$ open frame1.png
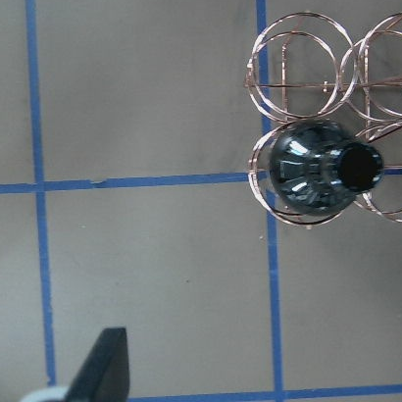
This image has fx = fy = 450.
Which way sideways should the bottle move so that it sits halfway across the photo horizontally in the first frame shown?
left
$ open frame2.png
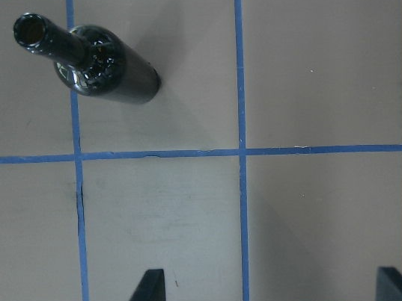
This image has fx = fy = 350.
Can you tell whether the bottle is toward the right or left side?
left
